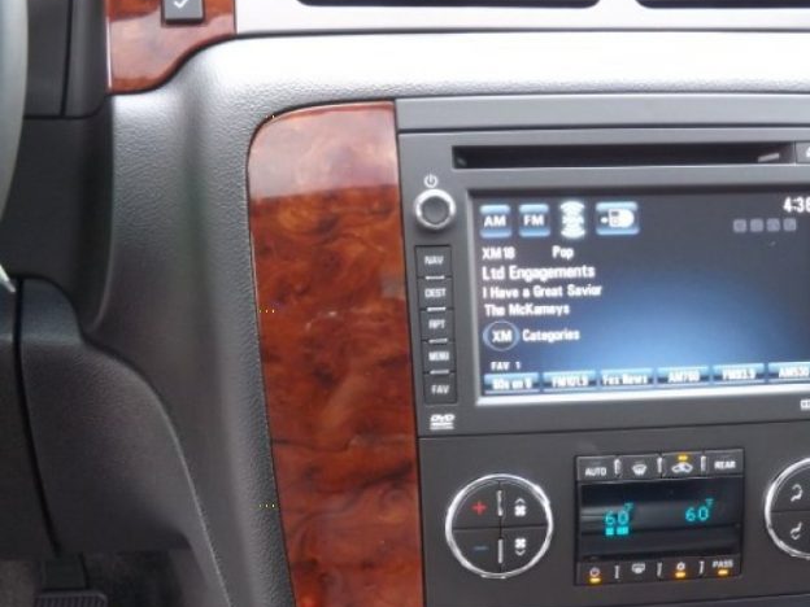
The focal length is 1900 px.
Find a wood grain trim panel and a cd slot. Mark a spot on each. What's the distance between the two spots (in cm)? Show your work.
Wood grain trim panel: at (379, 468), depth ≈ 76.3 cm
Cd slot: at (626, 154), depth ≈ 76.6 cm
Offset in the image plane ≈ 16.1 cm
Depth offset = 76.6 − 76.3 = 0.3 cm
Straight-line distance = √(offset in the image plane² + depth offset²) = √(16.1² + 0.3²) = 16.1 cm
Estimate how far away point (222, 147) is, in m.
0.745
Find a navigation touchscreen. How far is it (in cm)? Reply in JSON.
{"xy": [649, 291], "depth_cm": 76.5}
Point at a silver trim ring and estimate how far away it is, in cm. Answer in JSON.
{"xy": [470, 490], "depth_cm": 76.5}
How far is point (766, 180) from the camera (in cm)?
77.3
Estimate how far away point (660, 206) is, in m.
0.766
